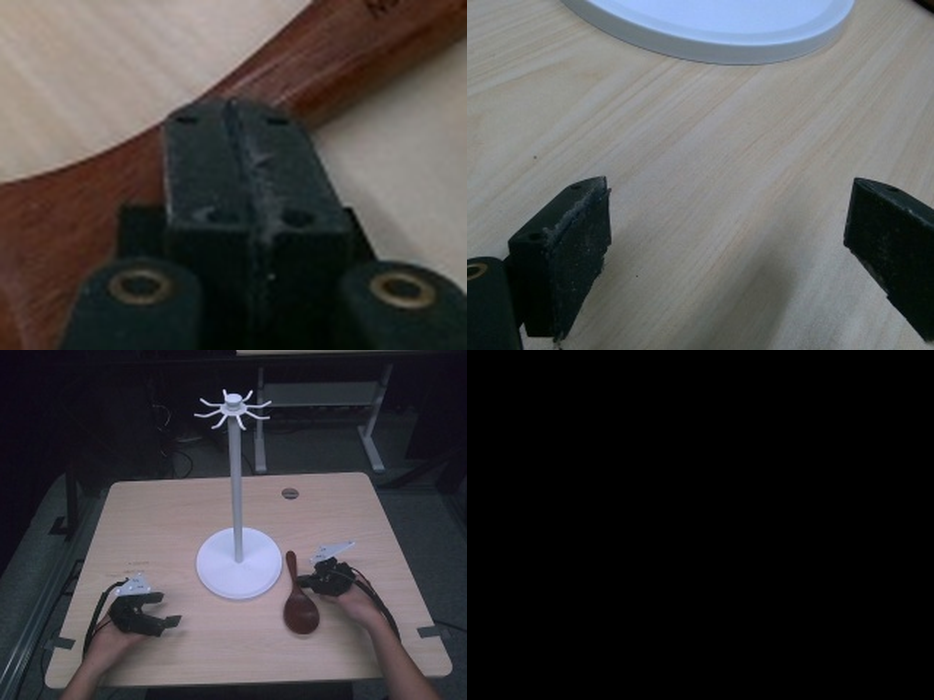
Question: From the viewpoint of this shot, is the surface at <97, 290> under 5.6 in away?
A) Yes
B) No
Answer: A

Question: How far is the surface at <47, 94> from me, looking through this camera?
A) 5 in
B) 15 in
C) 7 in
D) 11 in
Answer: A

Question: Roughly how much farther back than the surface at <208, 212> is the surface at <112, 48> in inches? Roughly is fine.
Answer: 2 in

Question: Estimate the camera's range to the surface at <41, 87>.
A) 24 in
B) 5 in
C) 11 in
Answer: B

Question: Kindly provide the distance between the surface at <47, 94> and the surface at <376, 80>.
A) 4 in
B) 2 in
Answer: B

